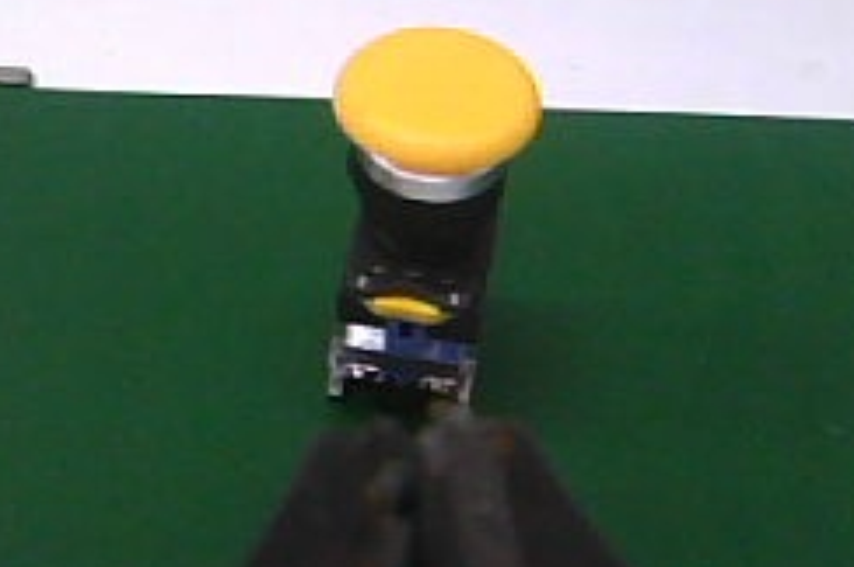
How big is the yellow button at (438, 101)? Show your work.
True size ≈ 3.7 cm
Opposite edges: (337, 101), (537, 101)
Size in pixels = 537 - 337 = 200 px
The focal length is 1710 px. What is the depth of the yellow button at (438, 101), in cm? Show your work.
Distance = focal length * true size / size in pixels = 1710 * 3.7 / 200 = 31.6 cm
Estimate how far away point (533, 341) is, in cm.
36.8
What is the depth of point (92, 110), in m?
0.41
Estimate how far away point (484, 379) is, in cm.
36.0
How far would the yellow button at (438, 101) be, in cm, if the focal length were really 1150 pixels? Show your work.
Distance = focal length * true size / size in pixels = 1150 * 3.7 / 200 = 21.3 cm
